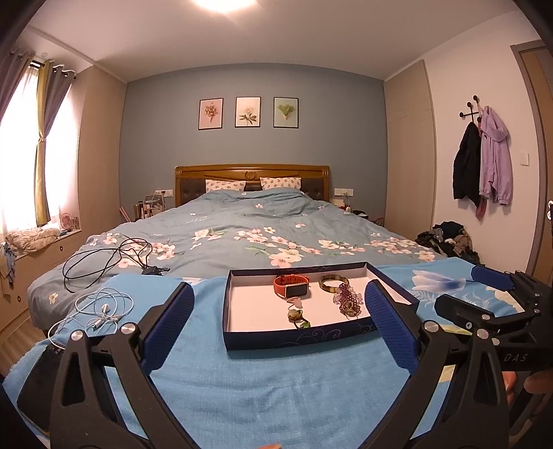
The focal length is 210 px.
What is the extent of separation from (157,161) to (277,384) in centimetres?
273.4

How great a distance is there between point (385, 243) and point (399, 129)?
1978mm

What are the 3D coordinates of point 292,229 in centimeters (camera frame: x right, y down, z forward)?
(7.5, 3.7, 118.2)

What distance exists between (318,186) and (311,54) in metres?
1.628

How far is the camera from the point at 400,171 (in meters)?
2.242

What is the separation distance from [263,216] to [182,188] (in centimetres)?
134.6

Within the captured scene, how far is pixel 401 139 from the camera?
214.4 centimetres

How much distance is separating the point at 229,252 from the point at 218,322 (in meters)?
0.404

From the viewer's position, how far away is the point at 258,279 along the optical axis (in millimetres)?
407

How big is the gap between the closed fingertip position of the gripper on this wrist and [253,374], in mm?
151

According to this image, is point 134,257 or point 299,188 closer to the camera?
point 134,257

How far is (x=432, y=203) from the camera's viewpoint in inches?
67.79

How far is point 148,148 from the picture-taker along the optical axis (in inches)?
87.13

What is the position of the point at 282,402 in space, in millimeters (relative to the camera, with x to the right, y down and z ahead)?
(4, 178, 154)

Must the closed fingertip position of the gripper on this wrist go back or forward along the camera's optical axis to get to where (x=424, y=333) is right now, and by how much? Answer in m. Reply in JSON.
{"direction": "back", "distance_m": 0.072}

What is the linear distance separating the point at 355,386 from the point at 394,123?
286.6cm

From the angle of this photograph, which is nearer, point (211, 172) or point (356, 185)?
point (211, 172)

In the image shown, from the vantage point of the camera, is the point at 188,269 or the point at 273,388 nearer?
the point at 273,388

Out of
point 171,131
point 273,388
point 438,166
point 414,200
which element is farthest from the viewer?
point 171,131

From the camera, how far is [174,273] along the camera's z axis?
1.899 ft

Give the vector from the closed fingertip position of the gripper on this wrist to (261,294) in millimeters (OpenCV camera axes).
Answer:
(-32, 96, 243)

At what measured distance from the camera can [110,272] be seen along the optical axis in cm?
55.3

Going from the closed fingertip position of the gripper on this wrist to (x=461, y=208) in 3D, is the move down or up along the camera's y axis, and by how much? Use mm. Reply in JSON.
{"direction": "up", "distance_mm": 159}

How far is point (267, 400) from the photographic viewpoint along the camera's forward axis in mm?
156

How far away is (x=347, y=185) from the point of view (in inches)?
99.64

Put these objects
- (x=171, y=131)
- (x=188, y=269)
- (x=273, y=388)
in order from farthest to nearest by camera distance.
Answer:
(x=171, y=131), (x=188, y=269), (x=273, y=388)

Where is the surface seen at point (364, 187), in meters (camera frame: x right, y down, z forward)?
(1.090, -0.448, 2.554)
